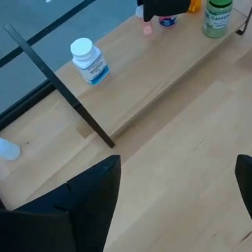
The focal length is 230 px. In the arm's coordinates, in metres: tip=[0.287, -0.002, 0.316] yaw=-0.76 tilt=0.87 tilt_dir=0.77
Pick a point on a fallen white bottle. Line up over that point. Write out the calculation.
Fallen white bottle: at (0, 148)
Where the gripper would land: (154, 231)
Offset right in the image: about -0.284 m
Offset up in the image: about 0.137 m
Image right, in the arm's axes = (cos(yaw), sin(yaw)) = (cos(-0.76), sin(-0.76)) = (0.725, -0.689)
Image up, in the arm's axes = (-sin(yaw), cos(yaw)) = (0.689, 0.725)
Move = offset right * image right + offset up * image up = -0.284 * (0.725, -0.689) + 0.137 * (0.689, 0.725) = (-0.112, 0.295) m
Target = tip + move = (0.287, -0.002) + (-0.112, 0.295) = (0.175, 0.293) m
Distance to move = sqrt((-0.112)^2 + 0.295^2) = 0.316 m
Lined up before the move (within 0.02 m)? 0.316 >= 0.02, so no
